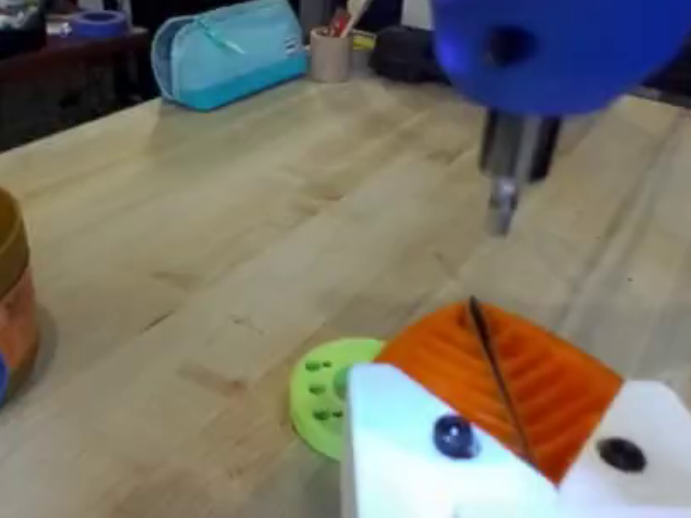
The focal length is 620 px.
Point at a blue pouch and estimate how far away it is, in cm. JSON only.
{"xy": [234, 47], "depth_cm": 77.0}
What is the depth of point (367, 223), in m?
0.56
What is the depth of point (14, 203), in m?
0.37
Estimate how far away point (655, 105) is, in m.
0.85
